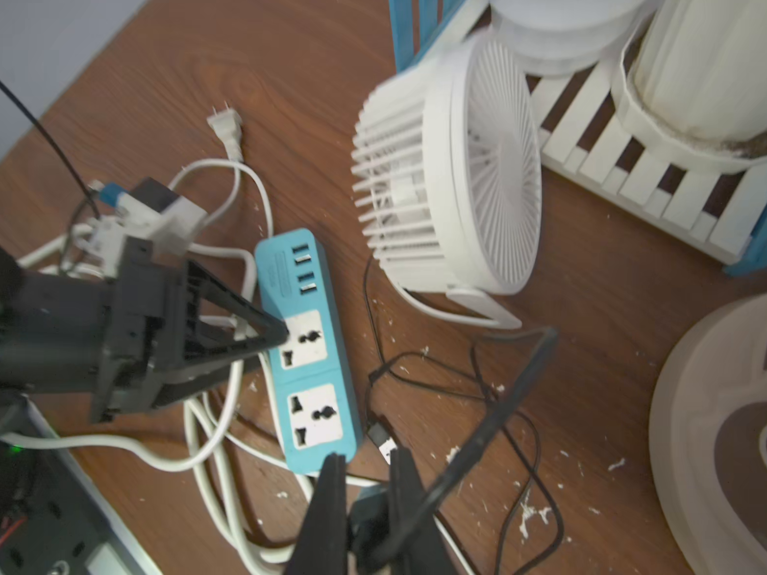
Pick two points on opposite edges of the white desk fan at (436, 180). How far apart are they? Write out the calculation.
Real size: about 11.9 cm
Opposite edges: (355, 184), (541, 177)
Size in the image = sqrt((541 - 355)^2 + (184 - 177)^2) = 186 px
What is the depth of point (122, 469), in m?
0.269
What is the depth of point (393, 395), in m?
0.245
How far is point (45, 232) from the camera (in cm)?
34.5
